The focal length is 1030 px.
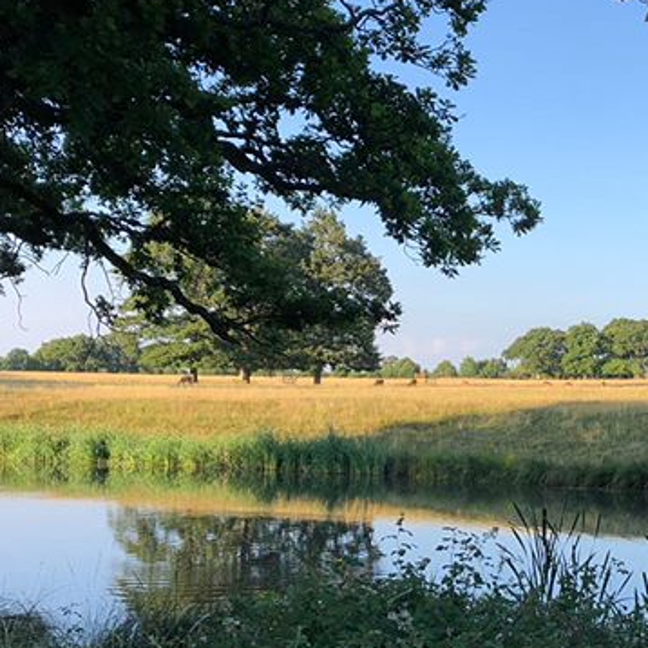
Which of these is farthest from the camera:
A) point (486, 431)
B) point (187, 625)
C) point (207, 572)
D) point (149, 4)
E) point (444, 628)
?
point (486, 431)

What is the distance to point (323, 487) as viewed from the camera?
25199mm

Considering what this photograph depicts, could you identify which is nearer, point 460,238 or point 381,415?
point 460,238

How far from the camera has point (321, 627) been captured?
186 inches

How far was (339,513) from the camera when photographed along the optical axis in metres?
20.8

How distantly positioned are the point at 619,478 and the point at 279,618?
20.9 m

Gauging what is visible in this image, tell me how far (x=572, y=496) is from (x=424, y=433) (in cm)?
899

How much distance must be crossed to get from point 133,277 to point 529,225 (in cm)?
395

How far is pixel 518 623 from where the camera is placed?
476 cm

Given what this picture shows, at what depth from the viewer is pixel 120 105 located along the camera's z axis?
23.5 ft

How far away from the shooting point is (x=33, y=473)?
90.4 ft

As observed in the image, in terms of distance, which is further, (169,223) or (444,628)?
(169,223)

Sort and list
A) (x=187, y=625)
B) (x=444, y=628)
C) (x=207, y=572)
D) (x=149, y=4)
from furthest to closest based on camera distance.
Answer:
1. (x=207, y=572)
2. (x=187, y=625)
3. (x=149, y=4)
4. (x=444, y=628)

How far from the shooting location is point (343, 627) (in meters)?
4.62

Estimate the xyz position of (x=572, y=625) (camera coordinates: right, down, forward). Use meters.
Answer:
(1.20, 1.45, 4.89)

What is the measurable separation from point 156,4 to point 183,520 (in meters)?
13.4

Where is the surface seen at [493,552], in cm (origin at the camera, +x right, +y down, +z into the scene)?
(191, 258, 1149)

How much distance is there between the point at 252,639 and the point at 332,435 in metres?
23.9

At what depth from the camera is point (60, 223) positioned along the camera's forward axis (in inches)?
376

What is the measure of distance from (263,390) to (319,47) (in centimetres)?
4540

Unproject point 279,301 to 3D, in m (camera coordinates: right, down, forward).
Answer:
(-0.42, -0.21, 9.93)

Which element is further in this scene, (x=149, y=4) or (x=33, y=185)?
(x=33, y=185)

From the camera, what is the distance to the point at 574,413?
35816 mm
